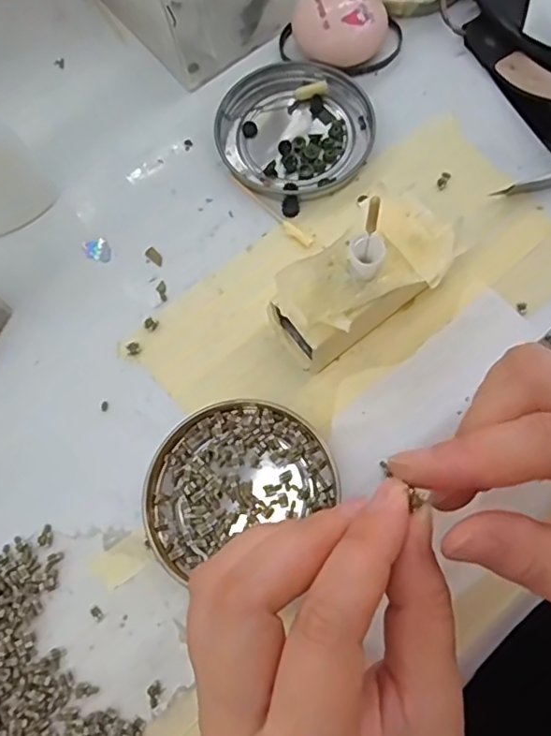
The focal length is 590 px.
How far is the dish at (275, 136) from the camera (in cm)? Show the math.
Opposite edges: (213, 131), (376, 131)
Actual size ≈ 8.3 cm
Size in pixels = 376 − 213 = 163 px
Distance = focal length × actual size ÷ size in pixels = 590 × 8.3 ÷ 163 = 30.0 cm
